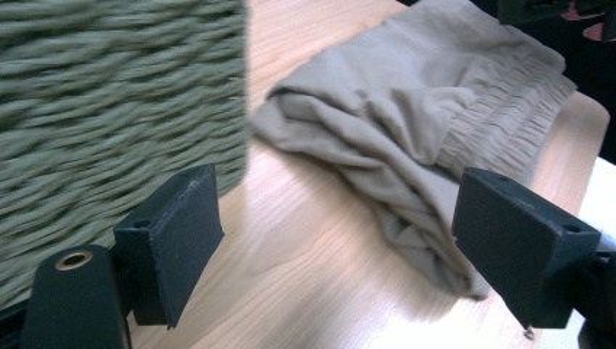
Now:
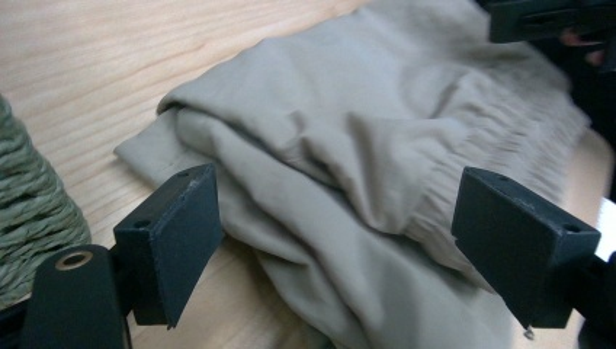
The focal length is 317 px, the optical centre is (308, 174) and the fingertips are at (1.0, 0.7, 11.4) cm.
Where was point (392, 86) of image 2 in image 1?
[419, 73]
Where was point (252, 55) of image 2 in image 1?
[322, 57]
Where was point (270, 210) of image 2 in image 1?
[355, 141]
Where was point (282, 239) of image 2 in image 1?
[363, 159]
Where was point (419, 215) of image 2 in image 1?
[446, 146]
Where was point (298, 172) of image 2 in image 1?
[366, 122]
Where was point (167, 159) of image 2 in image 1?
[278, 126]
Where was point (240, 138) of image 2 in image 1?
[328, 106]
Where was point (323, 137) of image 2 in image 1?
[379, 101]
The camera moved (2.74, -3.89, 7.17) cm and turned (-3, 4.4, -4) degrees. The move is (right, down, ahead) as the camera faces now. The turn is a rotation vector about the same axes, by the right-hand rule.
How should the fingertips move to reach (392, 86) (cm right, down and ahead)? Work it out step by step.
In image 1: (419, 73)
Lens distortion: small
Corrected for the turn = (419, 73) rotated by (3, -4.4, 4) degrees = (401, 64)
Disparity in y = 64 − 86 = -22 px
Pixels from centre = 64 − 174 = -110 px
Depth = (focal length × move down − pixels from centre × move ahead) / disparity = (317 × (-3.89) − (-110) × 7.17) / (-22) = (-1233.13 − (-788.7)) / (-22) = -444.43 / (-22) = 20.2 cm
Right of the camera = (x − centre x) × depth / focal length = (392 − 308) × 20.2 / 317 = 5.4 cm
Down from the camera = (y − centre y) × depth / focal length = (86 − 174) × 20.2 / 317 = -5.6 cm
From the fingertips = (right, down, depth) − fingertips = (5.4, -5.6, 20.2) − (1.0, 0.7, 11.4) = (4.4, -6.3, 8.8) cm
Is that point where the fingertips would close? no
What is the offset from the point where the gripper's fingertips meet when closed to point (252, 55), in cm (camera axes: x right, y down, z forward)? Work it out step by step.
In image 1: (322, 57)
Lens distortion: small
Corrected for the turn = (322, 57) rotated by (3, -4.4, 4) degrees = (307, 38)
Disparity in x = 307 − 252 = 55 px
Pixels from centre = 307 − 308 = -1 px
Depth = (focal length × move right − pixels from centre × move ahead) / disparity = (317 × 2.74 − (-1) × 7.17) / 55 = (868.58 − (-7.17)) / 55 = 875.75 / 55 = 15.9 cm
Right of the camera = (x − centre x) × depth / focal length = (252 − 308) × 15.9 / 317 = -2.8 cm
Down from the camera = (y − centre y) × depth / focal length = (55 − 174) × 15.9 / 317 = -6.0 cm
From the fingertips = (right, down, depth) − fingertips = (-2.8, -6.0, 15.9) − (1.0, 0.7, 11.4) = (-3.8, -6.7, 4.5) cm
Is that point where the fingertips would close? no
